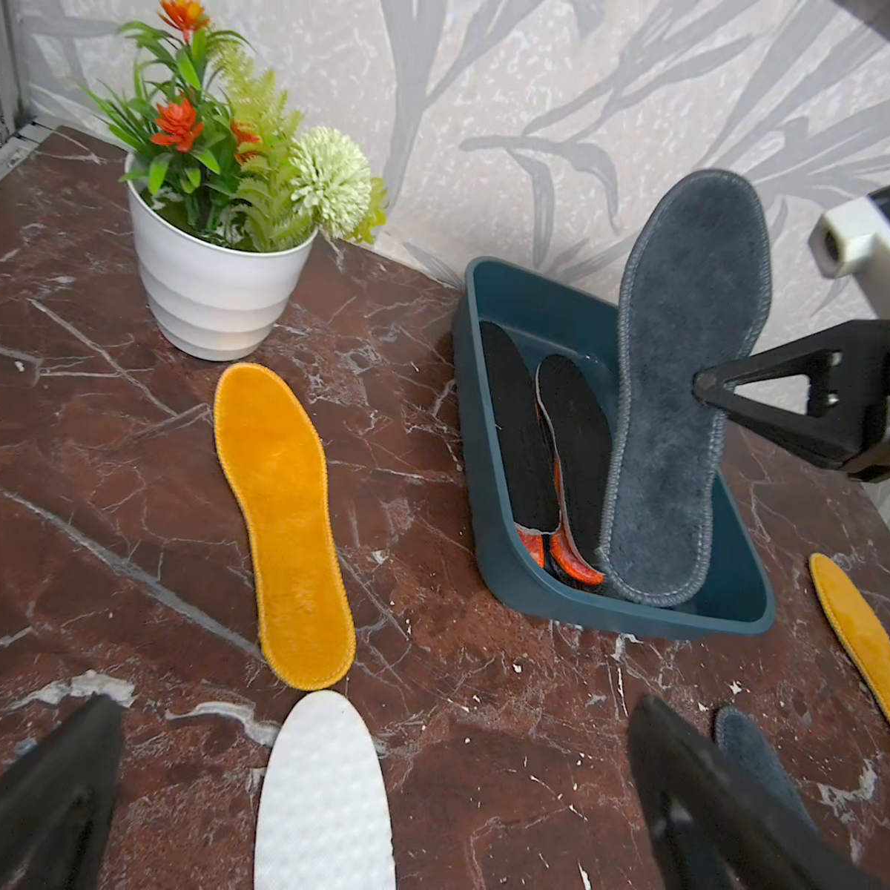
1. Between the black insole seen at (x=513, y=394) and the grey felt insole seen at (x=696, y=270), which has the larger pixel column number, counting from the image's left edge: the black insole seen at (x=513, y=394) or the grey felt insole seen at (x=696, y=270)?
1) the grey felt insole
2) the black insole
1
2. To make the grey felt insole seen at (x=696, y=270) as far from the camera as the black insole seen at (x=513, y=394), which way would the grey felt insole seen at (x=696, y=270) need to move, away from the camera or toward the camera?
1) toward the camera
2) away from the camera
2
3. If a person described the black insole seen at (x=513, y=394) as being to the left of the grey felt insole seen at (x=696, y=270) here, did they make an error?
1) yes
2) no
2
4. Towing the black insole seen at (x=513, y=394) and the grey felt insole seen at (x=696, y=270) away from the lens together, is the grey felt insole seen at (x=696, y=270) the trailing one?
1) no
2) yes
2
